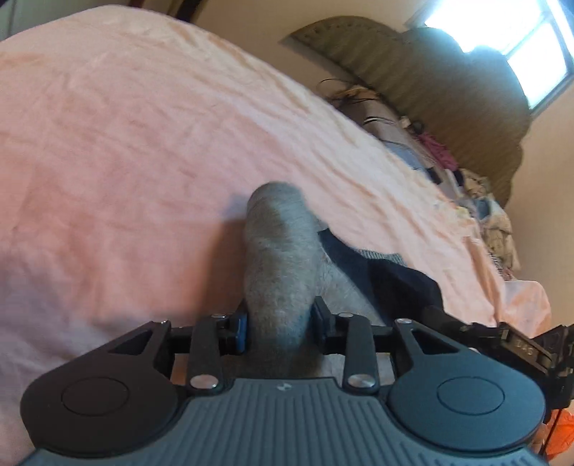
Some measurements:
distance from camera to the spot at (76,333)? No need to be exact. Answer in a sentence. The spot at (76,333) has a depth from the camera of 10 centimetres.
Which is farther from the spot the photo was taken from, the spot at (446,64) or the spot at (441,207)? Answer in a sentence. Measured from the camera, the farther of the spot at (446,64) and the spot at (441,207) is the spot at (446,64).
depth of the spot at (213,65)
No need to be exact. Answer in a sentence. From where the picture was taken, the spot at (213,65) is about 33 centimetres away.
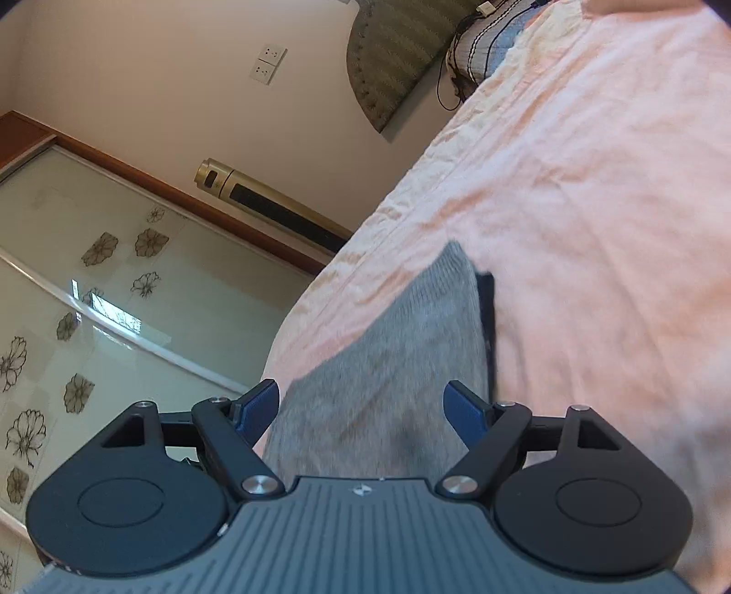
distance from camera to the spot at (87,156)? No need to be exact. Answer in a sentence. The spot at (87,156) has a depth from the camera of 123 centimetres.
Which is farther from the spot the photo was taken from, the spot at (625,421) or the spot at (80,218)? Answer in a sentence. Measured from the camera, the farther of the spot at (625,421) and the spot at (80,218) is the spot at (80,218).
depth of the spot at (273,108)
No need to be exact. Answer in a sentence. From where the picture was taken, the spot at (273,108) is about 117 centimetres away.
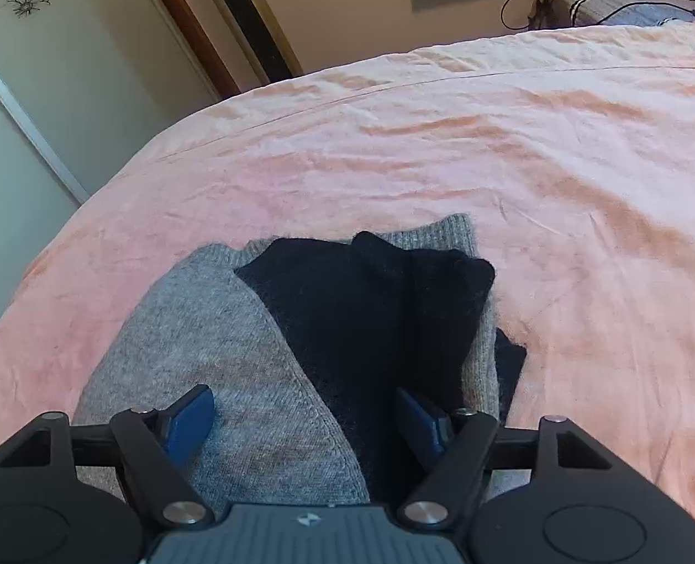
distance from camera to the spot at (255,471)? No need to be exact. Answer in a sentence. The spot at (255,471) has a depth from the camera of 13 centimetres.
Which is farther from the spot the photo was taken from, the spot at (280,429) or the spot at (184,59)? Answer in a sentence. Measured from the camera, the farther of the spot at (280,429) and the spot at (184,59) is the spot at (184,59).
depth of the spot at (271,413)
No need to be exact. Answer in a sentence. From where the picture was taken, the spot at (271,413) is about 15 centimetres away.
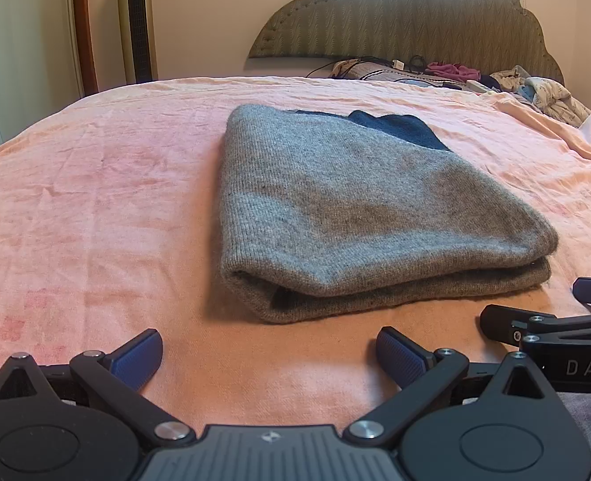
distance from camera to the spot at (392,53)? No need to be exact. Answer in a sentence. The spot at (392,53) has a depth from the camera of 139 centimetres.
Which is farther from the spot the photo was taken from, the spot at (436,305) or the spot at (52,353)? Answer in a sentence. Measured from the camera, the farther of the spot at (436,305) and the spot at (52,353) is the spot at (436,305).
depth of the spot at (411,307)
No need to be exact. Answer in a sentence. From where the picture was taken, the spot at (411,307) is about 17 centimetres away.
